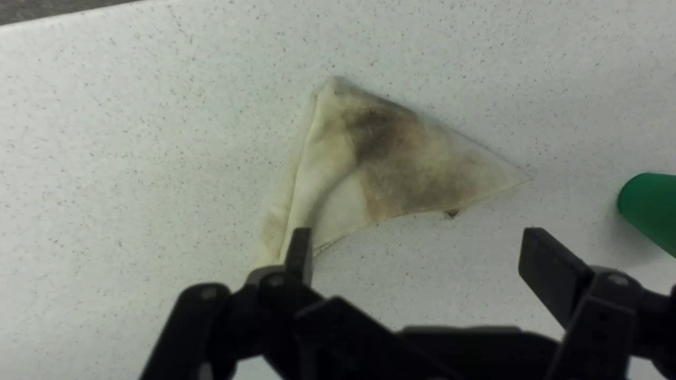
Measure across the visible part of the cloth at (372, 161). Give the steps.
Physical size ≈ 11.9 cm
Endpoints: (349, 83), (389, 218)
Size in pixels = √((389 − 349)² + (218 − 83)²) = 141 px
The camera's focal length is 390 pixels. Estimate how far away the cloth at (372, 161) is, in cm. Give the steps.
Depth = focal length × physical size / size in pixels = 390 × 11.9 / 141 = 32.9 cm
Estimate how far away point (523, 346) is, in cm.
9.1
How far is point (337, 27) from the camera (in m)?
0.300
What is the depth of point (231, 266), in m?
0.360
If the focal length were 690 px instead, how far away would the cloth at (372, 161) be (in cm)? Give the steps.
Depth = focal length × physical size / size in pixels = 690 × 11.9 / 141 = 58.2 cm
